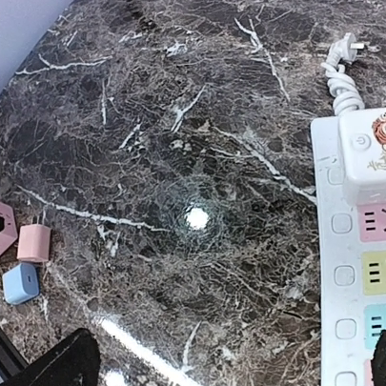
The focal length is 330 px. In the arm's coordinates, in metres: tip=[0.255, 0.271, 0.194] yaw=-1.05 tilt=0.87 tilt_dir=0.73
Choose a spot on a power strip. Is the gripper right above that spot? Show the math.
Power strip: at (374, 273)
Going straight down, the gripper lands at: (291, 329)
Offset right in the picture ≈ 0.070 m
Offset up in the picture ≈ 0.041 m
Picture right, in the arm's axes = (cos(yaw), sin(yaw)) = (cos(-1.05), sin(-1.05)) = (0.498, -0.867)
Picture up, in the arm's axes = (-sin(yaw), cos(yaw)) = (0.867, 0.498)
Move = offset right × picture right + offset up × picture up = 0.070 × (0.498, -0.867) + 0.041 × (0.867, 0.498) = (0.070, -0.040) m
New position = tip + move = (0.255, 0.271) + (0.070, -0.040) = (0.325, 0.231) m
Length of the move = √(0.070² + (-0.040)²) = 0.081 m
Lined up (within 0.02 m)? 0.081 ≥ 0.02, so no
